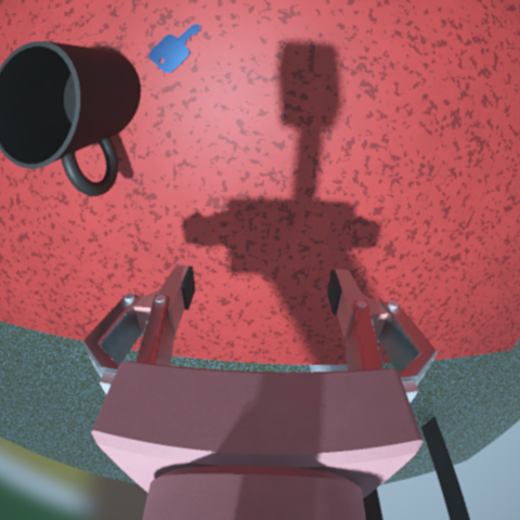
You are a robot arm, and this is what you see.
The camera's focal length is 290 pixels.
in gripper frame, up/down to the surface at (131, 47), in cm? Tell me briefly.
Approximately 14.5 cm up.

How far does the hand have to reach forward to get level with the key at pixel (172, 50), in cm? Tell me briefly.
10.0 cm forward.

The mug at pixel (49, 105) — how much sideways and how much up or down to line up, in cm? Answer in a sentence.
16.9 cm left and 10.9 cm up should do it.

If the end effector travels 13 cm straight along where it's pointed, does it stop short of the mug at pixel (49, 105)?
no

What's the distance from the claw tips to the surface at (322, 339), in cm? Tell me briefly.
About 22.2 cm straight-line.

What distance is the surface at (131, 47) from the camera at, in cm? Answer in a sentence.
It's 16.8 cm away.

